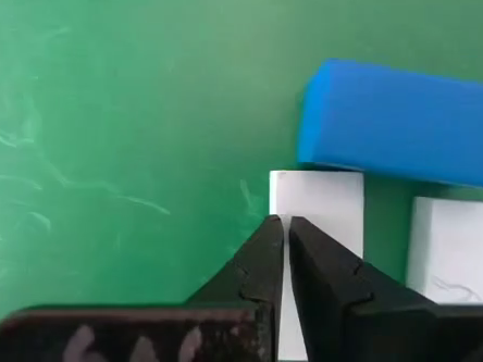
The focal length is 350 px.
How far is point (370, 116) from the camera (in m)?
0.090
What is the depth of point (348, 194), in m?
0.111
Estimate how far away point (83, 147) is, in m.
0.117
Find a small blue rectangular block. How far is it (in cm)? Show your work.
Location: (415, 126)
Opposite edges: (407, 178), (423, 75)
Apparent size = sqrt((423 - 407)^2 + (178 - 75)^2) = 104 px
Actual size ≈ 2.6 cm
Distance from the camera = focal length * actual size / apparent size = 350 * 2.6 / 104 = 8.8 cm
